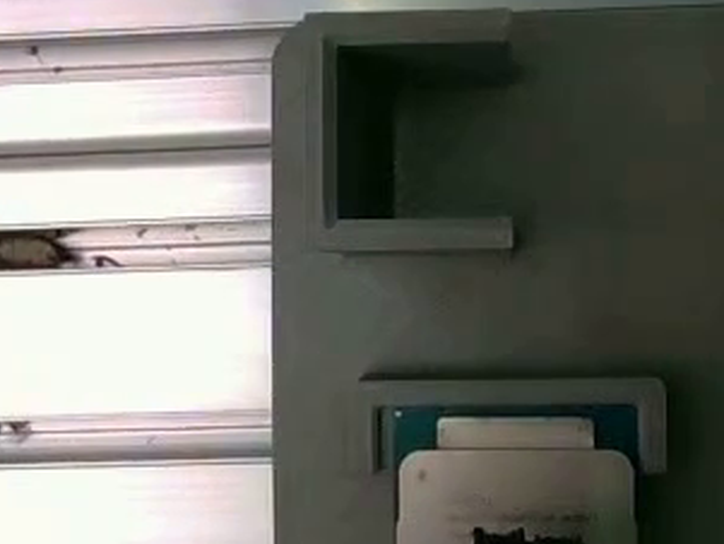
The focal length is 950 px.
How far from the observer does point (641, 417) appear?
6.75 inches

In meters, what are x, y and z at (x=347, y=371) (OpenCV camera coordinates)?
(-0.002, 0.020, 0.191)

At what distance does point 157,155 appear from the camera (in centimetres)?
20.3

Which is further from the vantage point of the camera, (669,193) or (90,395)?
(90,395)

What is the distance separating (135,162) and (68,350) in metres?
0.041

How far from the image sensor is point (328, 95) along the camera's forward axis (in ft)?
0.500

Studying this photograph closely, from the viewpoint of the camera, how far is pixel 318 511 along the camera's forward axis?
0.192 meters

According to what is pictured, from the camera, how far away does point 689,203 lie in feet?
0.593

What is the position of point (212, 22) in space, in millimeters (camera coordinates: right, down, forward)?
(-31, -52, 200)

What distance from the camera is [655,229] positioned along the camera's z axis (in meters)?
0.182

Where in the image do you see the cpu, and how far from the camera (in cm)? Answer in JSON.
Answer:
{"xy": [479, 497], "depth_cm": 17.3}

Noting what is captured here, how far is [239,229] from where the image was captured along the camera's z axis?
202mm

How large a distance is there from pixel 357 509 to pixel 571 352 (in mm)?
52

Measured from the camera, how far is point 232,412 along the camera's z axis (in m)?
0.202

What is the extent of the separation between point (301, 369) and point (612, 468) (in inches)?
2.49

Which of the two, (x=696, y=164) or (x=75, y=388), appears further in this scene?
(x=75, y=388)

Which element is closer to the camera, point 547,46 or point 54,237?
point 547,46
